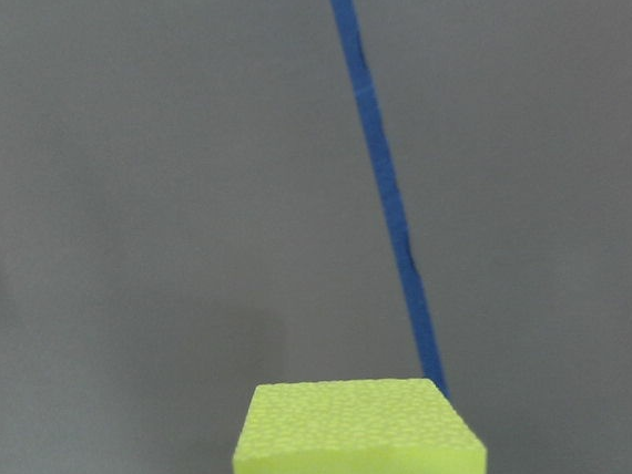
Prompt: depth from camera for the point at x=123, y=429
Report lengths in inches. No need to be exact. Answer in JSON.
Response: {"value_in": 9}

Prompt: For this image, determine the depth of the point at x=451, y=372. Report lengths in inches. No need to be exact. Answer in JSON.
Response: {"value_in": 10}

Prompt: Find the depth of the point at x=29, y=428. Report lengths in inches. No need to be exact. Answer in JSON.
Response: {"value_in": 9}

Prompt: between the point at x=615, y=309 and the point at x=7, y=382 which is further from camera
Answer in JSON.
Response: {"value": "point at x=615, y=309"}

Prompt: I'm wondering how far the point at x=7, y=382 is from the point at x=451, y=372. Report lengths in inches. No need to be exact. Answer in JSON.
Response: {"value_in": 8}

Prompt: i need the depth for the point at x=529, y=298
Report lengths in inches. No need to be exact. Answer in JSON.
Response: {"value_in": 10}

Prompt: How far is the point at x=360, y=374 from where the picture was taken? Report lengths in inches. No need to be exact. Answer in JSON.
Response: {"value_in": 10}

